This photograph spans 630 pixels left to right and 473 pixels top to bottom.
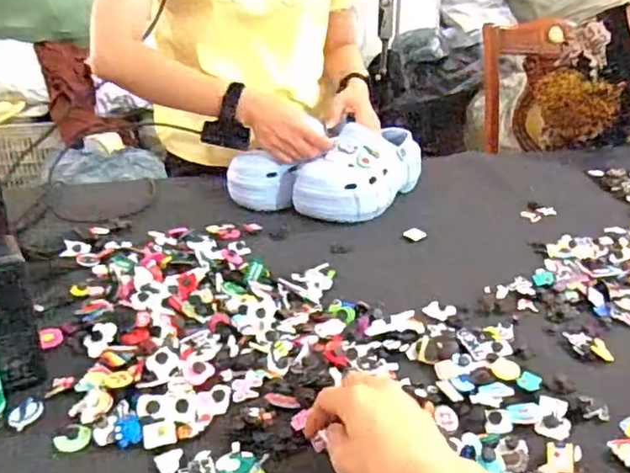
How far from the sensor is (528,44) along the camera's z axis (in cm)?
163.4

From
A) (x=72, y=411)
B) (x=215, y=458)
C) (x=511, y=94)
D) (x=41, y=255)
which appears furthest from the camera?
(x=511, y=94)

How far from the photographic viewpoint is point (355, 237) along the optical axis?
0.82 m

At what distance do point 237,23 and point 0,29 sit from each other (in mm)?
1907

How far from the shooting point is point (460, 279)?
72.6 centimetres

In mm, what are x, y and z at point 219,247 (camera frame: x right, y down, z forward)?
(-119, 14, 777)

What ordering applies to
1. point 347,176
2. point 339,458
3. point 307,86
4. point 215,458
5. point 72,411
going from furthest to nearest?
1. point 307,86
2. point 347,176
3. point 72,411
4. point 215,458
5. point 339,458

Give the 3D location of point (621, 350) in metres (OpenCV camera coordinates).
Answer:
(0.307, 0.114, 0.597)

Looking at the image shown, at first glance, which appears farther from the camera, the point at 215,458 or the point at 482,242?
the point at 482,242

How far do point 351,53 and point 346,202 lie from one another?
38.0 cm

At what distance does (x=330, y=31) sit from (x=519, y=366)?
72.6cm

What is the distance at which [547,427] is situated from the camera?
1.653ft

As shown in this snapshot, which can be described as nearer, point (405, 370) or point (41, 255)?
point (405, 370)

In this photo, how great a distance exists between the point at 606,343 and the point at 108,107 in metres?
2.30

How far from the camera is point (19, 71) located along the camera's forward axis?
246.5cm

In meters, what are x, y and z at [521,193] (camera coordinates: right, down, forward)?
(0.338, -0.069, 0.976)

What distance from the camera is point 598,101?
1.11 meters

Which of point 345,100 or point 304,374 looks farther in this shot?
point 345,100

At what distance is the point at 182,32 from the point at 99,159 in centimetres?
159.7

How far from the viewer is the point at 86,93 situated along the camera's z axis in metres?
2.50

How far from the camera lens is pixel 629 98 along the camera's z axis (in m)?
1.08

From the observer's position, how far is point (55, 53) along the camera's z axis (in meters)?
2.48

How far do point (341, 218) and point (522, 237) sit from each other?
0.25 metres
